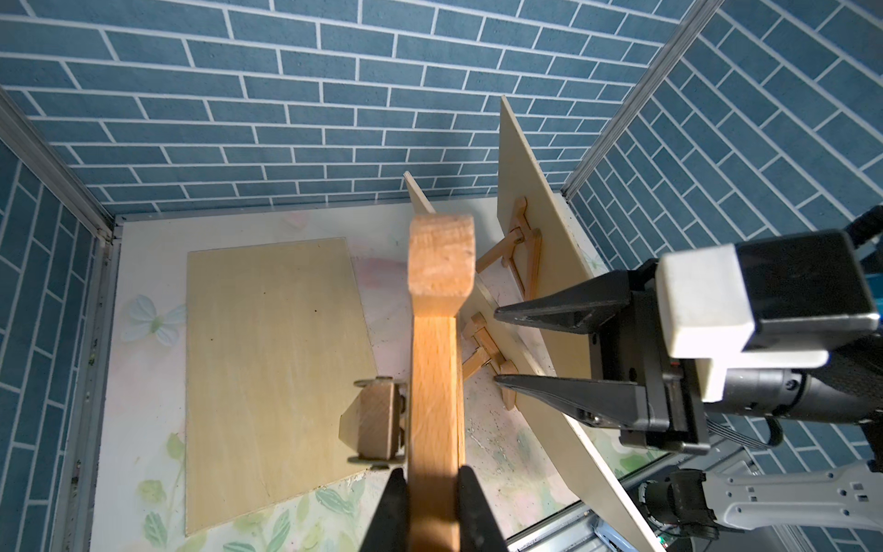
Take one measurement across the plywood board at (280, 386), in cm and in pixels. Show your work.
True span ≈ 44.2 cm
Opposite edges: (280, 501), (281, 243)
Apparent span = √((281 - 280)² + (501 - 243)²) = 258 px
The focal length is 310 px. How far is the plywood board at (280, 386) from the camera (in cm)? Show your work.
Depth = focal length × true span / apparent span = 310 × 44.2 / 258 = 53.1 cm
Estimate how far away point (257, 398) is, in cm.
51.3
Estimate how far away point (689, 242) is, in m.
0.755
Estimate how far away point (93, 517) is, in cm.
41.3
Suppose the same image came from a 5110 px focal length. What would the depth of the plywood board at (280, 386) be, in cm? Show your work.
Depth = focal length × true span / apparent span = 5110 × 44.2 / 258 = 875.4 cm
